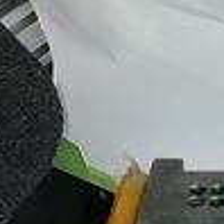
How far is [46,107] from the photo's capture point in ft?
1.70

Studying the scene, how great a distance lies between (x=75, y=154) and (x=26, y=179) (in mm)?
58

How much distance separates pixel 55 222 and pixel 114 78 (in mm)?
470

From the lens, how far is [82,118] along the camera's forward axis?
1.686 ft

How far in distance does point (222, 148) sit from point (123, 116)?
0.290ft

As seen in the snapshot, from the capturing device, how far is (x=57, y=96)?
1.711 feet

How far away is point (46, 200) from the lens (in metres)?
0.88

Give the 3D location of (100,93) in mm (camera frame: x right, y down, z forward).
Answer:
(-7, -12, 476)

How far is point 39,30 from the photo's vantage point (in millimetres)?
527

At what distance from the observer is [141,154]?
486 mm

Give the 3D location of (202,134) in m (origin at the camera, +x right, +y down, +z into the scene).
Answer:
(0.054, 0.014, 0.414)

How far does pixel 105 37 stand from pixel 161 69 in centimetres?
4.8

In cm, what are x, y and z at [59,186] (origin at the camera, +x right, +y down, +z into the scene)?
(-6.4, 9.4, 89.3)

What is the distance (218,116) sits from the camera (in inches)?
15.32

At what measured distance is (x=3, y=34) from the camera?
50.8 cm

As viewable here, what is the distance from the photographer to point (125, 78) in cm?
44.1
